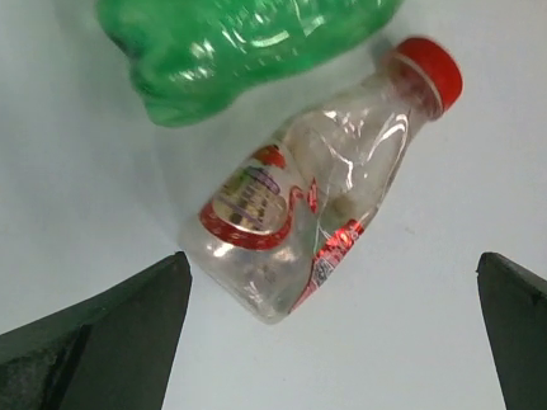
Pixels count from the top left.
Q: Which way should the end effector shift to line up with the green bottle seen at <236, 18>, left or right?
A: left
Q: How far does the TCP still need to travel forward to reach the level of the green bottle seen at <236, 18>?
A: 93 mm
